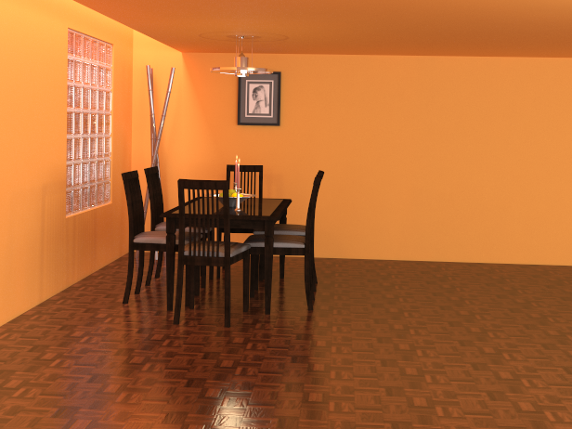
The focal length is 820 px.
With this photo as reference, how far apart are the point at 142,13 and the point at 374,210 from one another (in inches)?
120

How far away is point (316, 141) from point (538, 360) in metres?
3.32

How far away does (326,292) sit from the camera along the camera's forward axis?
5556 millimetres

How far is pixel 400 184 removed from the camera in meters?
6.90

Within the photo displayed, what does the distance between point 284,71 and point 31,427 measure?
4436 millimetres

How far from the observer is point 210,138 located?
22.9 ft

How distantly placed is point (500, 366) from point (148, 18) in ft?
8.90

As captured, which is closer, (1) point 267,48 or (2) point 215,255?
(2) point 215,255

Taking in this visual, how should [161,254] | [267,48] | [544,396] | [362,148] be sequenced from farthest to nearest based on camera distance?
1. [362,148]
2. [267,48]
3. [161,254]
4. [544,396]

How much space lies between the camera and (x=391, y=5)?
4057mm

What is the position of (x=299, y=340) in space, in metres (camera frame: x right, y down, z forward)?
(0.07, 0.64, 4.29)

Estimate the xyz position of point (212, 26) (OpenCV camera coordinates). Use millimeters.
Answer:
(-461, -1173, 5069)

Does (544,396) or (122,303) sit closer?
(544,396)

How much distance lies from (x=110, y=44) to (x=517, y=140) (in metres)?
3.39

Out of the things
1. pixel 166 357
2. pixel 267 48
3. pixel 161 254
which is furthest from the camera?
pixel 267 48

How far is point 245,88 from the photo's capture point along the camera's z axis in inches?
271

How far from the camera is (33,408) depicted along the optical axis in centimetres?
320

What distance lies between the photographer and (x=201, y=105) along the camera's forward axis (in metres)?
6.95

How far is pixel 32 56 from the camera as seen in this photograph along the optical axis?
185 inches

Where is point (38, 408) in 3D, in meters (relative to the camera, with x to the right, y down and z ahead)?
(-0.95, 0.74, 3.20)

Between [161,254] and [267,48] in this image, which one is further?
[267,48]

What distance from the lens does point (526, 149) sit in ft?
22.3

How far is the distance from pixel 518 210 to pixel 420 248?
0.87m
